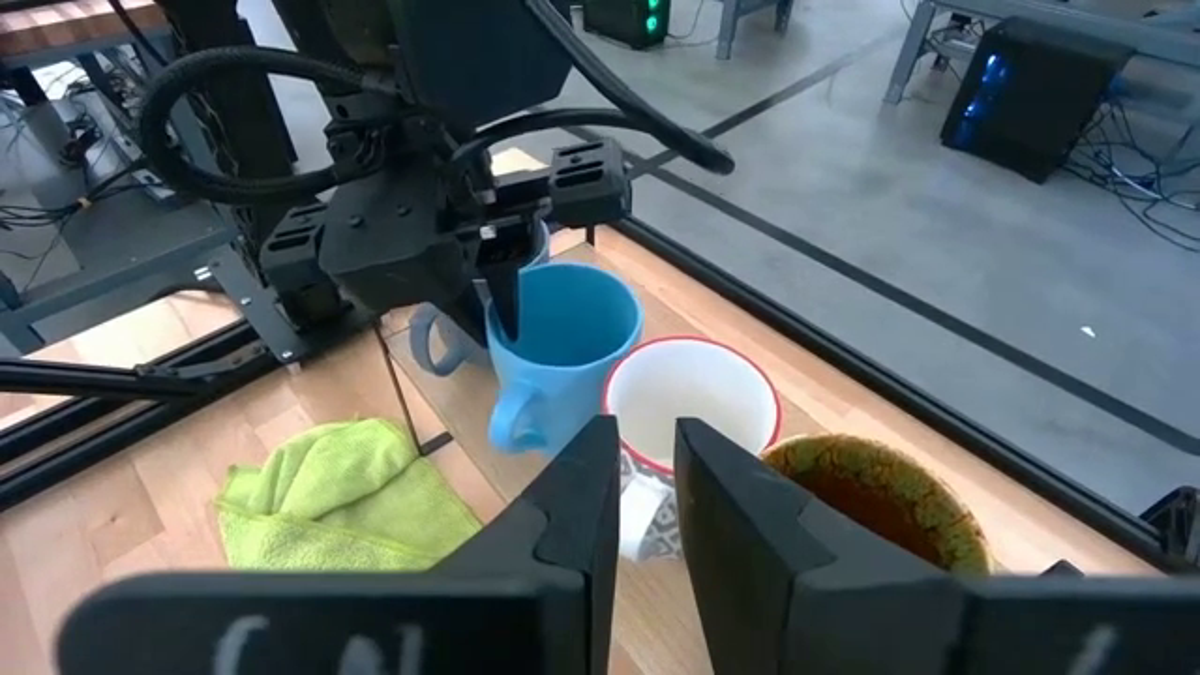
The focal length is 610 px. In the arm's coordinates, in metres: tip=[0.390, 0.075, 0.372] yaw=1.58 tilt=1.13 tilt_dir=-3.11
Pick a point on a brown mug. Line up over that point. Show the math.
Brown mug: pixel (872, 505)
Spot straight below the gripper: below the image
Gap right in the image ≈ 0.107 m
Gap up in the image ≈ 0.073 m
Image right, in the arm's axes = (cos(yaw), sin(yaw)) = (cos(1.58), sin(1.58)) = (-0.009, 1.000)
Image up, in the arm's axes = (-sin(yaw), cos(yaw)) = (-1.000, -0.009)
Move = gap right × image right + gap up × image up = 0.107 × (-0.009, 1.000) + 0.073 × (-1.000, -0.009) = (-0.074, 0.106) m
New position = tip + move = (0.390, 0.075) + (-0.074, 0.106) = (0.316, 0.181) m
Length of the move = √((-0.074)² + 0.106²) = 0.129 m
Already lined up (within 0.02 m)? 0.129 ≥ 0.02, so no
